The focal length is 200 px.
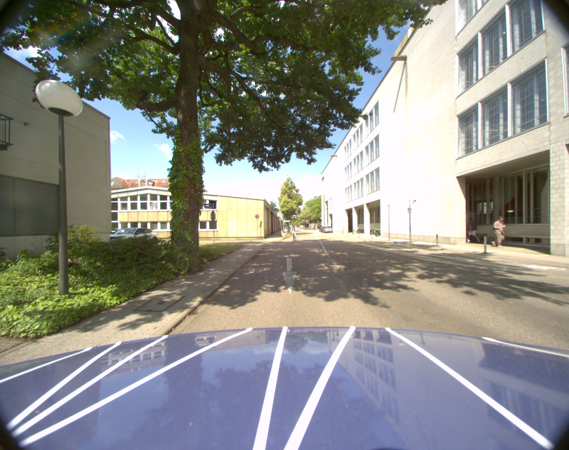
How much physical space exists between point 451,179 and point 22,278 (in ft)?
67.4

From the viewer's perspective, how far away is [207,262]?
8.28 metres

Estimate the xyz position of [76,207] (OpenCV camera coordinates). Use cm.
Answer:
(-1029, -96, 981)

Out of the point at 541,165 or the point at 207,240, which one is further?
the point at 207,240

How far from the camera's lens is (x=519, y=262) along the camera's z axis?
8084mm

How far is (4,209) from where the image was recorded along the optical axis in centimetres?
746

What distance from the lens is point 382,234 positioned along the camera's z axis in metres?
24.9

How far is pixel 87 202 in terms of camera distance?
33.9 feet

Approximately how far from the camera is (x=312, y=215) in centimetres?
7810

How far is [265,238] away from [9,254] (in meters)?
18.9

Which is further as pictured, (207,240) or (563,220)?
(207,240)

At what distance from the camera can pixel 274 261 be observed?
9461mm

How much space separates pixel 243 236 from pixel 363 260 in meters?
17.8

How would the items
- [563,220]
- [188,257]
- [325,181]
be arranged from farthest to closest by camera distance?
[325,181], [563,220], [188,257]

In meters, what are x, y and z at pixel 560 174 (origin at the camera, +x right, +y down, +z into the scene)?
(11.70, -2.23, 8.50)

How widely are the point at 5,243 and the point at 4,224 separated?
28.2 inches

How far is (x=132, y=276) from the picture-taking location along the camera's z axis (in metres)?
5.08

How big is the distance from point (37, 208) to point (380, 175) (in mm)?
28343

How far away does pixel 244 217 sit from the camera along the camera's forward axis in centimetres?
2433

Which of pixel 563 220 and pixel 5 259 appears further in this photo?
pixel 563 220

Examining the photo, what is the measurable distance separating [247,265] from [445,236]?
14869mm

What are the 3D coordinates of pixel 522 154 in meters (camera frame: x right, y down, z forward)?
(11.73, -3.58, 9.89)

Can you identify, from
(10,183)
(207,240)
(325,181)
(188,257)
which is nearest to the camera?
(188,257)
